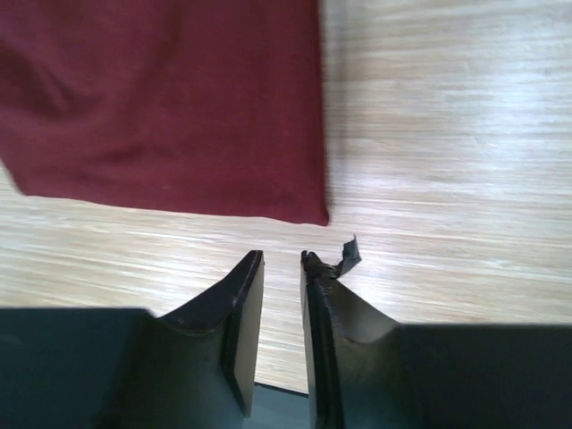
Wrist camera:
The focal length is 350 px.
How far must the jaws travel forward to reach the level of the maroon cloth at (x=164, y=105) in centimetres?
8.5

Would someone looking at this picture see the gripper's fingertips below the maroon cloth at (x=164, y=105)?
yes

